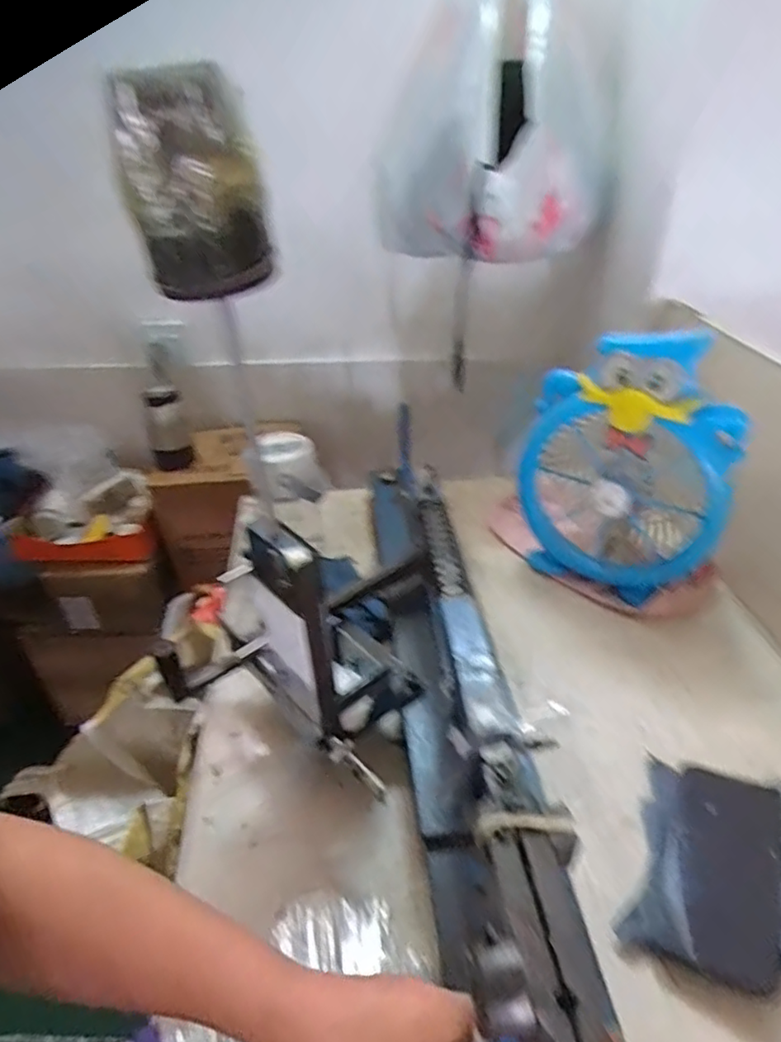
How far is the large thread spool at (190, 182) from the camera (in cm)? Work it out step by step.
Endpoints: (164, 64), (216, 301)
Actual size ~ 10.1 cm
Size in pixels = sqrt((216 - 164)**2 + (301 - 64)**2) = 243 px
Focal length ~ 600 px
Distance from the camera = focal length * actual size / size in pixels = 600 * 10.1 / 243 = 24.9 cm
